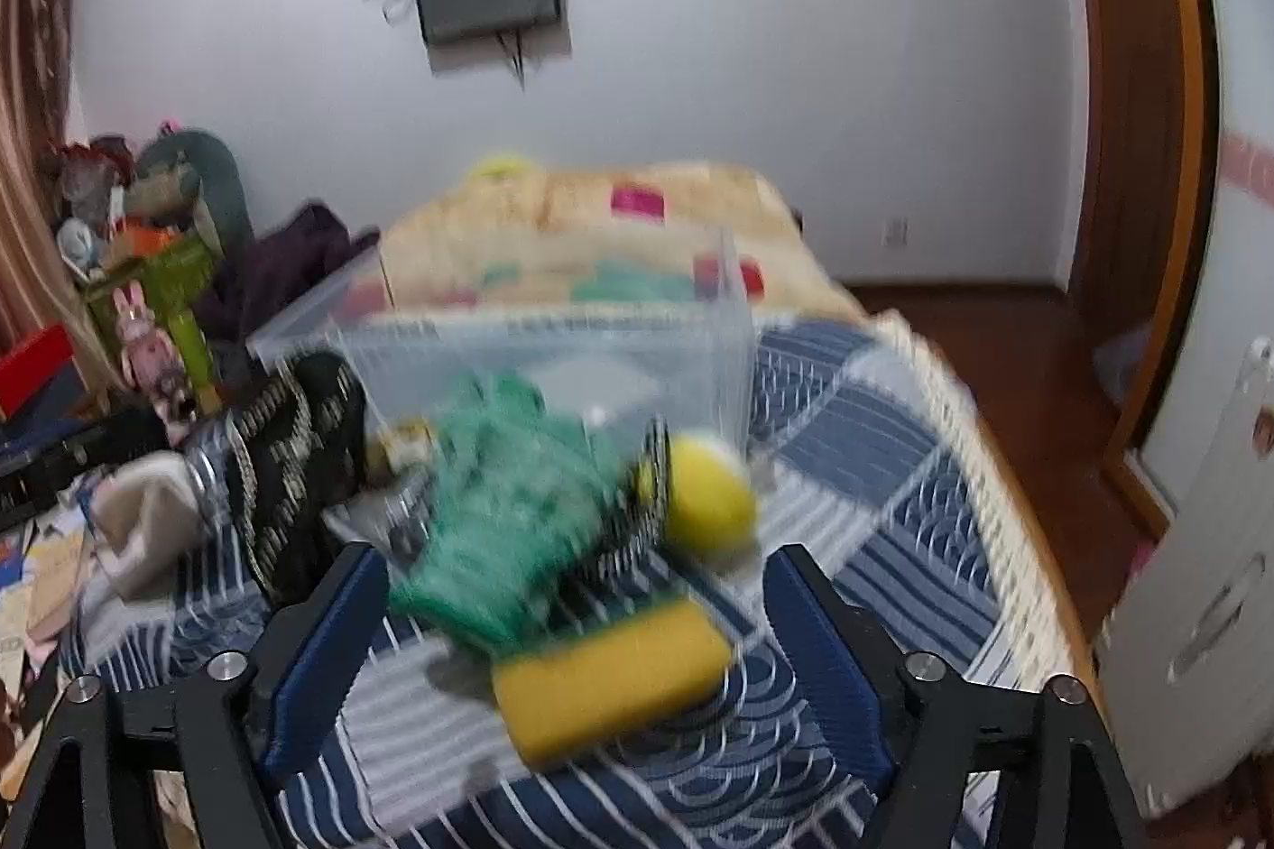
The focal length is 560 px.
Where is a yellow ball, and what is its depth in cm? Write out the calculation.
Pixel: (711, 494)
Edge pixels: (710, 556), (714, 434)
Size in the image = √((714 - 710)² + (556 - 434)²) = 122 px
Actual size ≈ 4.5 cm
Distance from the camera = focal length · actual size / size in the image = 560 · 4.5 / 122 = 20.7 cm
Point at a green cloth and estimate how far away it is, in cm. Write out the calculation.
Pixel: (525, 486)
Edge pixels: (434, 483), (585, 553)
Size in the image = √((585 - 434)² + (553 - 483)²) = 166 px
Actual size ≈ 6.0 cm
Distance from the camera = focal length · actual size / size in the image = 560 · 6.0 / 166 = 20.2 cm
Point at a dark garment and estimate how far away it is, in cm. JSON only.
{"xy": [280, 266], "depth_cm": 78.9}
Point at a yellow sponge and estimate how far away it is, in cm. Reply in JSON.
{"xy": [570, 697], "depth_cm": 13.6}
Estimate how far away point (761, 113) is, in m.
1.41
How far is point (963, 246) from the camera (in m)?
1.58
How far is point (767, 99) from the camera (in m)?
1.38
